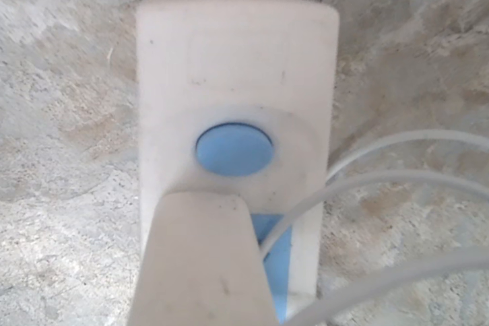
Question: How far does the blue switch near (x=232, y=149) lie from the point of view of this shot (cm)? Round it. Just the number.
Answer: 12

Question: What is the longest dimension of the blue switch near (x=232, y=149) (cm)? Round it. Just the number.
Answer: 2

